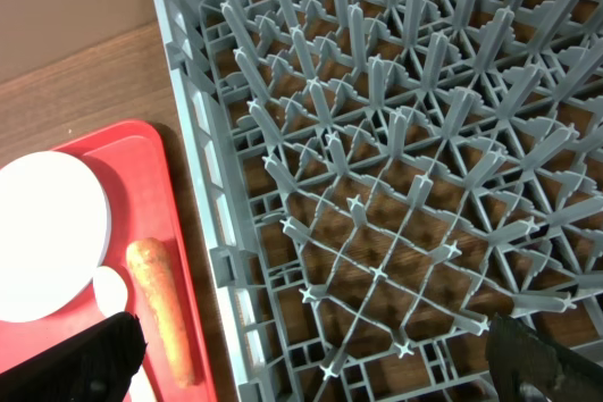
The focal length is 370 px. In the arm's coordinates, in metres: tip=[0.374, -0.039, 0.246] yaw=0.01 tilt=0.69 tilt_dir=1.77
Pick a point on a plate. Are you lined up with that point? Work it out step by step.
Plate: pixel (36, 226)
Where the gripper would land if it went straight down: (354, 302)
Error right in the picture ≈ -0.357 m
Error up in the picture ≈ 0.078 m
Picture right, in the arm's axes = (cos(yaw), sin(yaw)) = (cos(0.01), sin(0.01)) = (1.000, 0.010)
Picture up, in the arm's axes = (-sin(yaw), cos(yaw)) = (-0.010, 1.000)
Move = error right × picture right + error up × picture up = -0.357 × (1.000, 0.010) + 0.078 × (-0.010, 1.000) = (-0.358, 0.074) m
Goal = tip + move = (0.374, -0.039) + (-0.358, 0.074) = (0.016, 0.035) m
Distance to move = √((-0.358)² + 0.074²) = 0.366 m
Lined up (within 0.02 m)? 0.366 ≥ 0.02, so no
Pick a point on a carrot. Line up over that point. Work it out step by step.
Carrot: pixel (148, 258)
Where the gripper would land if it went straight down: (354, 302)
Error right in the picture ≈ -0.193 m
Error up in the picture ≈ 0.039 m
Picture right, in the arm's axes = (cos(yaw), sin(yaw)) = (cos(0.01), sin(0.01)) = (1.000, 0.010)
Picture up, in the arm's axes = (-sin(yaw), cos(yaw)) = (-0.010, 1.000)
Move = error right × picture right + error up × picture up = -0.193 × (1.000, 0.010) + 0.039 × (-0.010, 1.000) = (-0.193, 0.037) m
Goal = tip + move = (0.374, -0.039) + (-0.193, 0.037) = (0.181, -0.002) m
Distance to move = √((-0.193)² + 0.037²) = 0.197 m
Lined up before the move (within 0.02 m)? 0.197 ≥ 0.02, so no
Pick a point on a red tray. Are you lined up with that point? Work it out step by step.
Red tray: pixel (119, 151)
Where the gripper would land if it went straight down: (354, 302)
Error right in the picture ≈ -0.264 m
Error up in the picture ≈ 0.163 m
Picture right, in the arm's axes = (cos(yaw), sin(yaw)) = (cos(0.01), sin(0.01)) = (1.000, 0.010)
Picture up, in the arm's axes = (-sin(yaw), cos(yaw)) = (-0.010, 1.000)
Move = error right × picture right + error up × picture up = -0.264 × (1.000, 0.010) + 0.163 × (-0.010, 1.000) = (-0.266, 0.160) m
Goal = tip + move = (0.374, -0.039) + (-0.266, 0.160) = (0.108, 0.121) m
Distance to move = √((-0.266)² + 0.160²) = 0.310 m
Lined up (within 0.02 m)? 0.310 ≥ 0.02, so no
